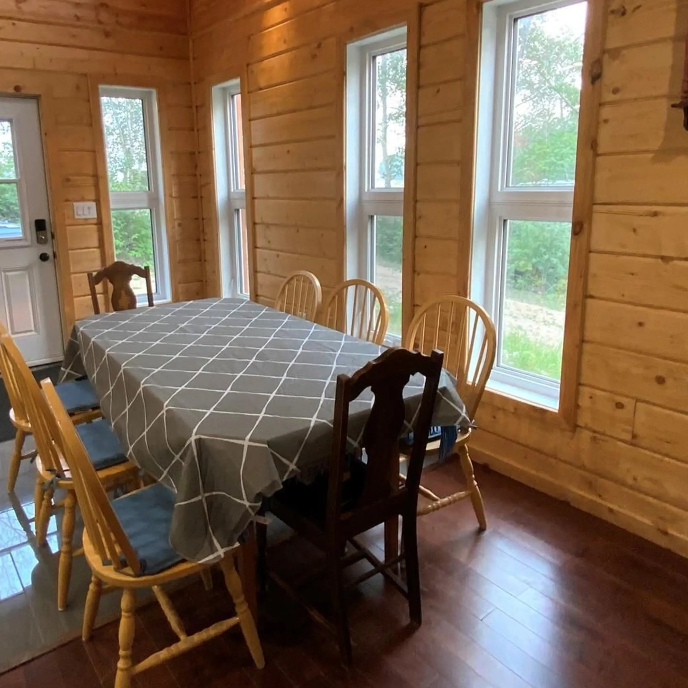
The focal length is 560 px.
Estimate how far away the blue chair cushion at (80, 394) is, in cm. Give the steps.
Edge pixels: (62, 402), (94, 390)
Real size ≈ 14.4 cm
Apparent size = √((94 - 62)² + (402 - 390)²) = 34 px
Depth = focal length × real size / apparent size = 560 × 14.4 / 34 = 237.2 cm
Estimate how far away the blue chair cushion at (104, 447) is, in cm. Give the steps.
Edge pixels: (90, 421), (112, 466)
Real size ≈ 16.8 cm
Apparent size = √((112 - 90)² + (466 - 421)²) = 50 px
Depth = focal length × real size / apparent size = 560 × 16.8 / 50 = 188.2 cm
